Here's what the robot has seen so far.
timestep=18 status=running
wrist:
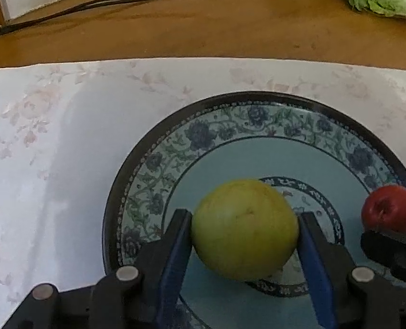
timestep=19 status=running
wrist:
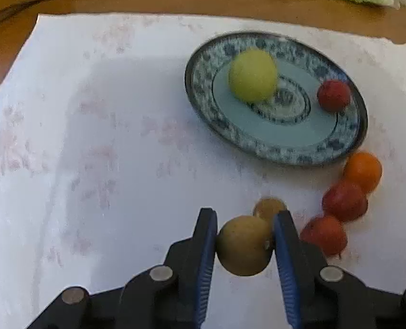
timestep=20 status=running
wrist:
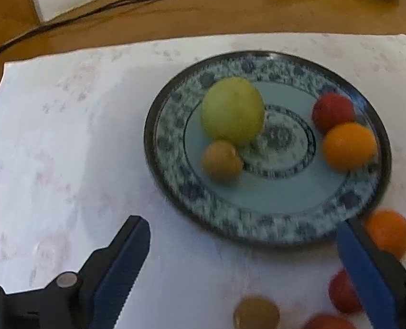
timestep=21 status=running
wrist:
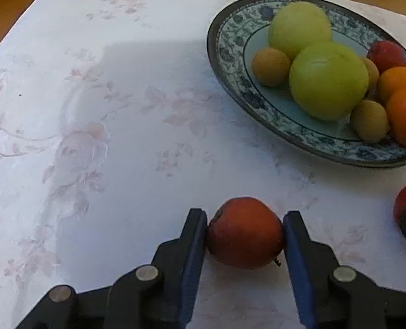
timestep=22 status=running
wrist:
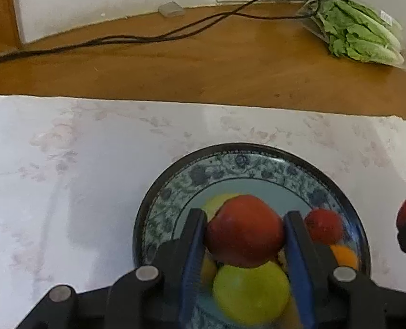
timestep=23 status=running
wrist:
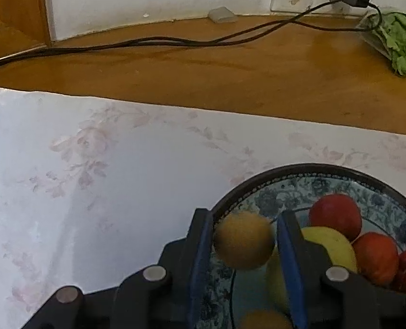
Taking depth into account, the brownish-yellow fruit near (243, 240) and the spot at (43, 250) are 11 cm apart.
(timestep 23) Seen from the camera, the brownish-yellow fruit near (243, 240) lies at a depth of 11 cm.
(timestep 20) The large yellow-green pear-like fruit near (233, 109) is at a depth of 17 cm.
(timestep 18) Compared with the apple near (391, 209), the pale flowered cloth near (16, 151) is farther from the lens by 5 cm.
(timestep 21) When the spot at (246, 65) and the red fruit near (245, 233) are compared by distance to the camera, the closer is the red fruit near (245, 233).
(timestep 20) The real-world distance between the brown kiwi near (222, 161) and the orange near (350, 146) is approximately 8 cm.
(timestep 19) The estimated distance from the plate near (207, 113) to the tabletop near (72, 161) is 11 cm.
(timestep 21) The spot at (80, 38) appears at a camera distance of 20 cm.
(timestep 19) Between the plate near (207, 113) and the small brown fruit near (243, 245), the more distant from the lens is the plate.
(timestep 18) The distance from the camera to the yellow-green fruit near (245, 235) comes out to 10 cm.
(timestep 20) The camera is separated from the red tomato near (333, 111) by 19 cm.
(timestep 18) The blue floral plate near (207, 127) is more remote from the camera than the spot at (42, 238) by 3 cm.
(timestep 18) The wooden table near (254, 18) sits 29 cm from the camera.
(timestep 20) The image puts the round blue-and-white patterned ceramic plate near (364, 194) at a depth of 17 cm.
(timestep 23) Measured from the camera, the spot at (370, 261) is 13 cm away.
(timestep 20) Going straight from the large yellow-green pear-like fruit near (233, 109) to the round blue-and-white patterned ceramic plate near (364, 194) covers 10 cm.
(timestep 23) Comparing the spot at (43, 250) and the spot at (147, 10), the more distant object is the spot at (147, 10).
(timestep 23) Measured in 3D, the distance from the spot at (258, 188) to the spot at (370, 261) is 8 cm.
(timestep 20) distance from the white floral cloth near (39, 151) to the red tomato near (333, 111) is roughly 23 cm
